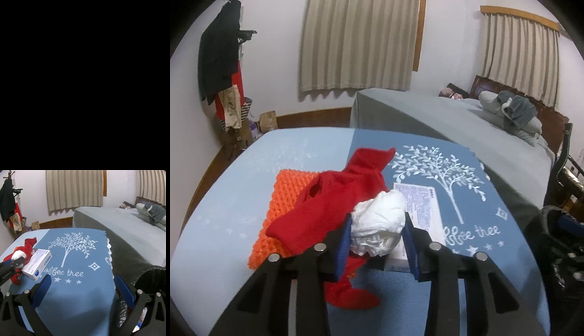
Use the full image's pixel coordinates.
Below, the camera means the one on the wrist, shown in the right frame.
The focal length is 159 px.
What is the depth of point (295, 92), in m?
1.550
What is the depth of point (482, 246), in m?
0.160
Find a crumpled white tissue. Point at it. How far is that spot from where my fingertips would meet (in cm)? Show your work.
Where the fingertips would meet: pixel (376, 217), depth ≈ 13.1 cm
Crumpled white tissue: pixel (378, 226), depth ≈ 9.7 cm
Forward = object depth - fingertip depth = 9.7 - 13.1 = -3.4 cm
Right of the fingertips ≈ 0.1 cm
Down from the fingertips ≈ -0.3 cm
Straight-line distance = √(forward² + right² + down²) = √((-3.4)² + 0.1² + (-0.3)²) = 3.4 cm
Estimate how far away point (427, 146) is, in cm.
37.3
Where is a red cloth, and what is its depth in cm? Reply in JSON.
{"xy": [335, 206], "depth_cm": 11.2}
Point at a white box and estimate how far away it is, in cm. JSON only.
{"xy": [425, 206], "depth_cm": 17.0}
